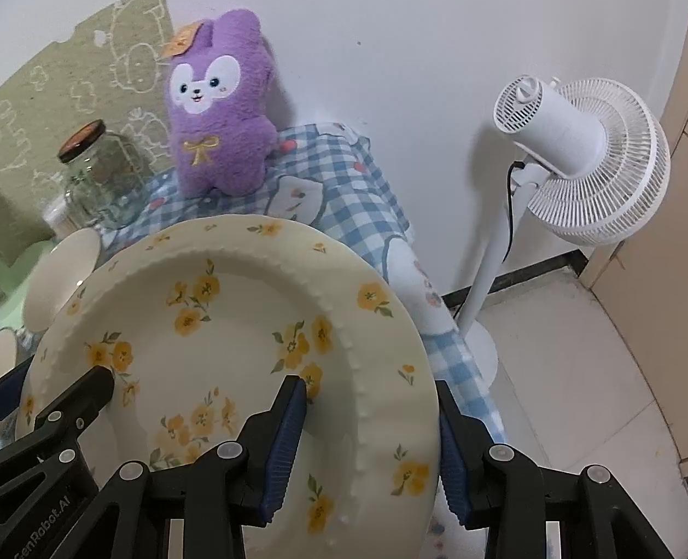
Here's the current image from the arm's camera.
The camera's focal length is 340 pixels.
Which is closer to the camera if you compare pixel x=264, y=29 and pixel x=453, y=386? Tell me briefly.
Looks like pixel x=453, y=386.
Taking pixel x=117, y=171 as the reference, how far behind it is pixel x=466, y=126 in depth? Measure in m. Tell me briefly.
About 0.192 metres.
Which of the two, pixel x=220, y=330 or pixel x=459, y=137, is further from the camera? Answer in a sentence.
Pixel x=459, y=137 is farther.
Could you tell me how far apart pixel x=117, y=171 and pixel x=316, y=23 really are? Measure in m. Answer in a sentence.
The distance is about 0.308 metres.
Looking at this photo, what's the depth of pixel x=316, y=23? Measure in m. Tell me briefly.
Looks like 0.341 metres.
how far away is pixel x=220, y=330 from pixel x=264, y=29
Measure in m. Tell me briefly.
Looks like 0.388 metres.
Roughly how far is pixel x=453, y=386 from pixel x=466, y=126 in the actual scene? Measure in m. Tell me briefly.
approx 0.488 metres
